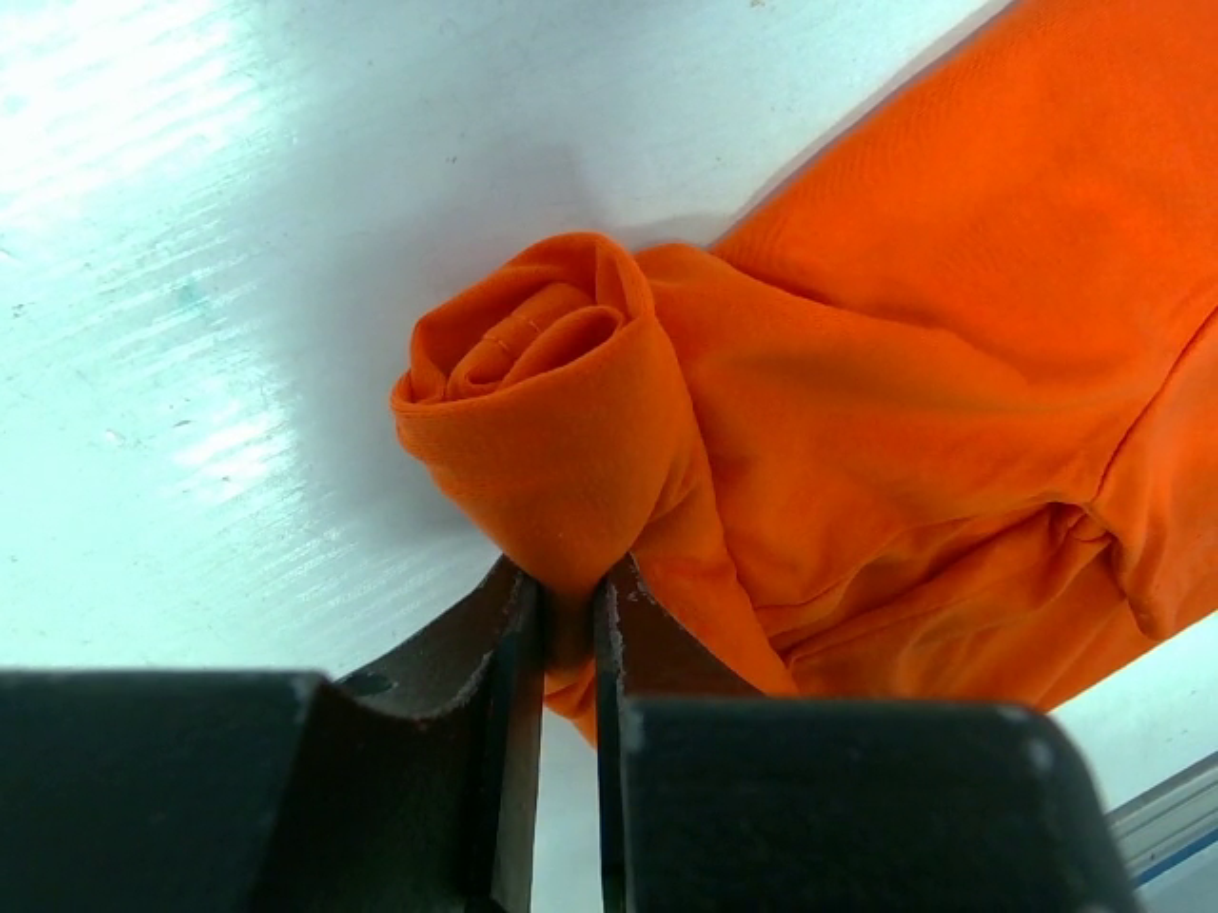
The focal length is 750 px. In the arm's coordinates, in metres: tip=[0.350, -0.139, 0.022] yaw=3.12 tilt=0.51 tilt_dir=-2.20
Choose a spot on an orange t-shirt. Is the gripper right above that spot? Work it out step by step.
Orange t-shirt: at (895, 432)
Spot straight below the gripper: (576, 549)
Gap right in the picture ≈ 0.071 m
Gap up in the picture ≈ 0.017 m
Picture right, in the arm's axes = (cos(yaw), sin(yaw)) = (cos(3.12), sin(3.12)) = (-1.000, 0.022)
Picture up, in the arm's axes = (-sin(yaw), cos(yaw)) = (-0.022, -1.000)
Move = gap right × picture right + gap up × picture up = 0.071 × (-1.000, 0.022) + 0.017 × (-0.022, -1.000) = (-0.071, -0.015) m
Goal = tip + move = (0.350, -0.139) + (-0.071, -0.015) = (0.279, -0.154) m
Length of the move = √((-0.071)² + (-0.015)²) = 0.073 m
Lined up (within 0.02 m)? 0.073 ≥ 0.02, so no
